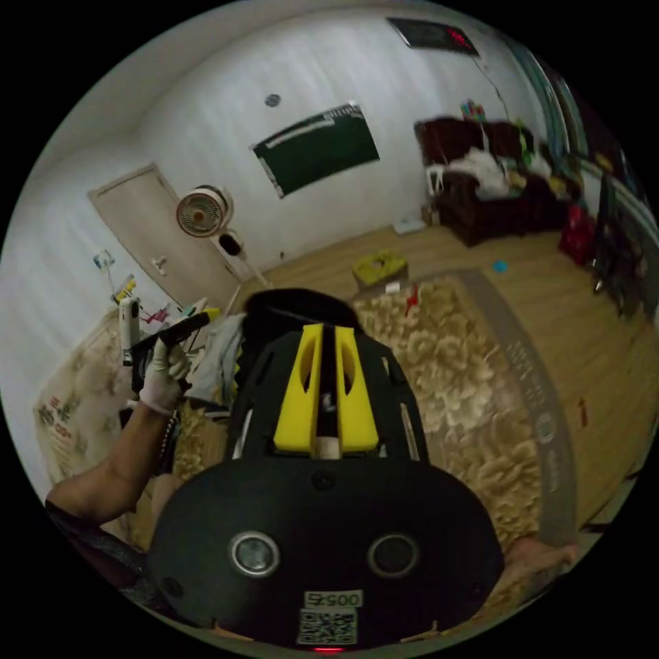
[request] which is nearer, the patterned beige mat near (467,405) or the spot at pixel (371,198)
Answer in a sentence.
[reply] From the camera's viewpoint, the closer of the patterned beige mat near (467,405) and the spot at pixel (371,198) is the patterned beige mat near (467,405).
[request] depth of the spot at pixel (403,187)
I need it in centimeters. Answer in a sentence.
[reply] Looking through the camera, the spot at pixel (403,187) is about 172.0 centimeters away.
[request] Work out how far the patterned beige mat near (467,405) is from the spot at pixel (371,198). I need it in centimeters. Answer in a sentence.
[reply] The distance separating the patterned beige mat near (467,405) and the spot at pixel (371,198) is roughly 225.0 centimeters.
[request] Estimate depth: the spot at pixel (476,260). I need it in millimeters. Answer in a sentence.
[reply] The z-distance from the camera to the spot at pixel (476,260) is 1233 millimeters.
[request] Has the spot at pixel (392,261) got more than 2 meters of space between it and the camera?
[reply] nope
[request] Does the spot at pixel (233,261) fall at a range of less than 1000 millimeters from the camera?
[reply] nope
